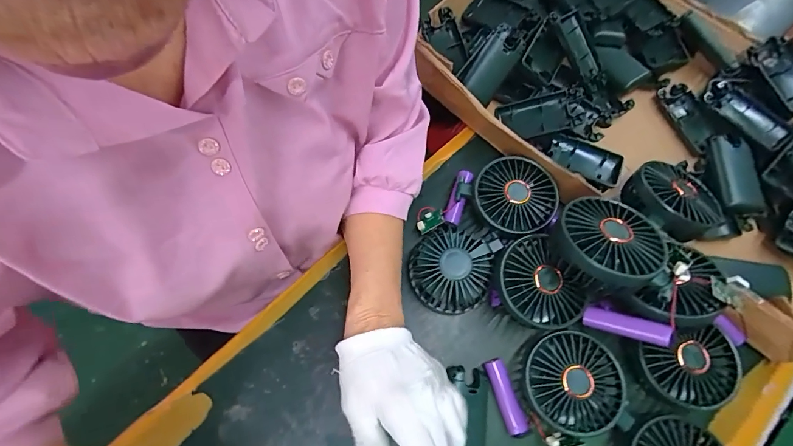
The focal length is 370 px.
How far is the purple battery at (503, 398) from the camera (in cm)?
36.4
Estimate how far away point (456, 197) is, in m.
0.413
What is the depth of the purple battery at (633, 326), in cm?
33.1
